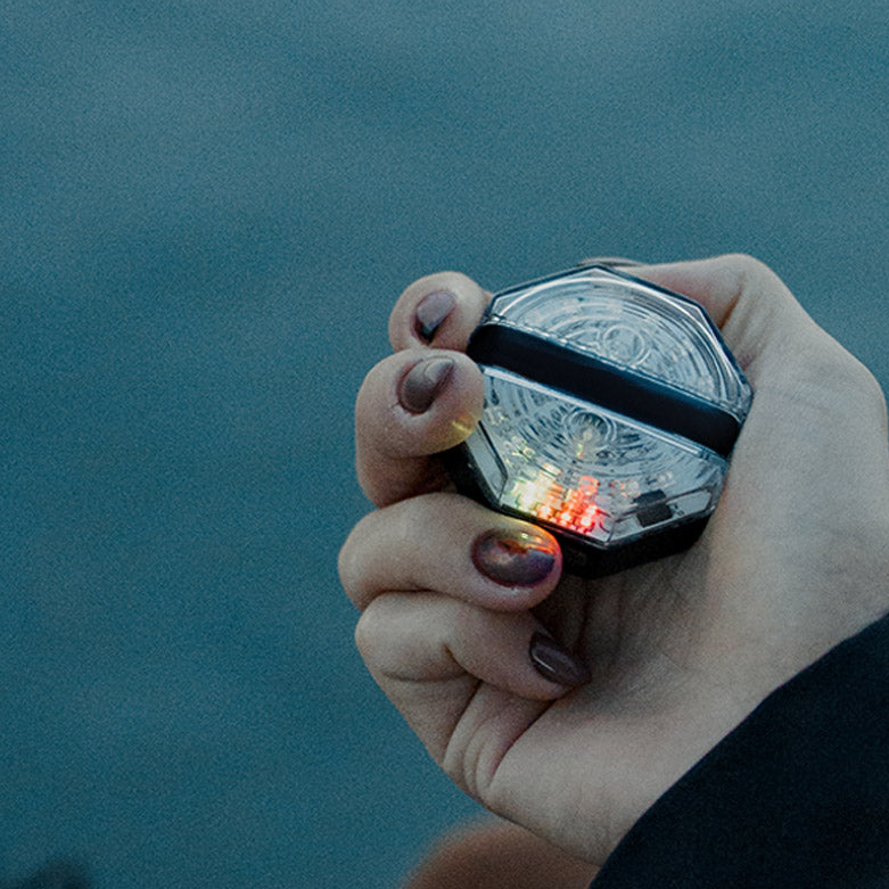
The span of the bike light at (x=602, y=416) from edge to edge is seven centimetres.
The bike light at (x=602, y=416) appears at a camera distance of thirty-eight centimetres.
